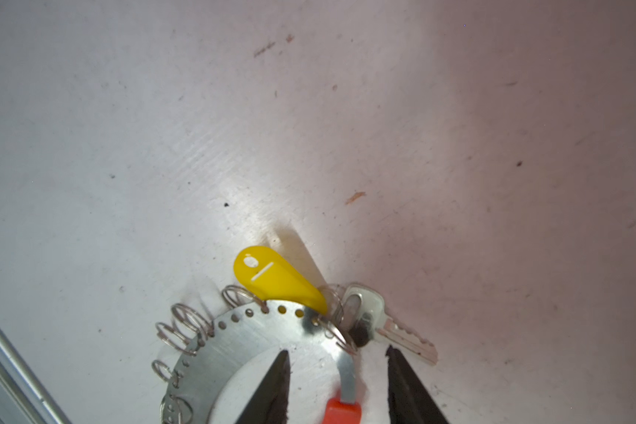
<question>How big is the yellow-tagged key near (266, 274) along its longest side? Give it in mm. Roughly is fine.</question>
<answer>It's about 41 mm long.</answer>
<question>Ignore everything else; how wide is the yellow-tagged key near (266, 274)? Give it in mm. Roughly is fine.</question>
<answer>About 17 mm, judging by the image.</answer>
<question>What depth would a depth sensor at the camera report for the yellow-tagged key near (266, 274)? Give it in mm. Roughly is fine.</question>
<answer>The camera is 109 mm from the yellow-tagged key near (266, 274).</answer>
